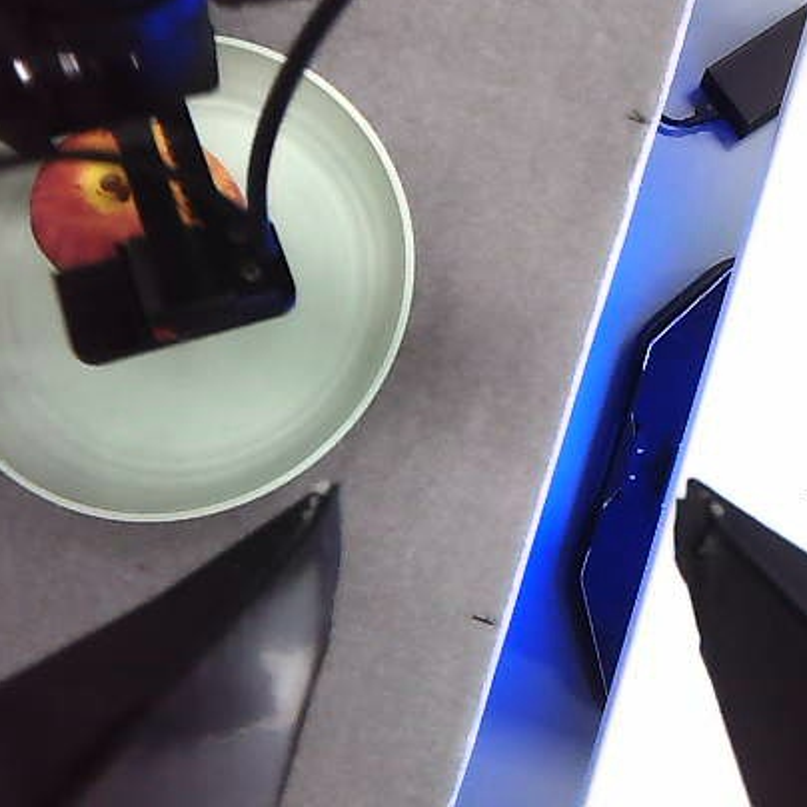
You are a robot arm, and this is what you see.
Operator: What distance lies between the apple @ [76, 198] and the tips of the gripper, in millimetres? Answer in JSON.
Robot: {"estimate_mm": 247}
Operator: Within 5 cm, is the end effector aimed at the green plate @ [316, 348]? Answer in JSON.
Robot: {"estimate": false}
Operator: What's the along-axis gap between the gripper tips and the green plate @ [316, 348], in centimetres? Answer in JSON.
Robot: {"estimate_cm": 23.5}
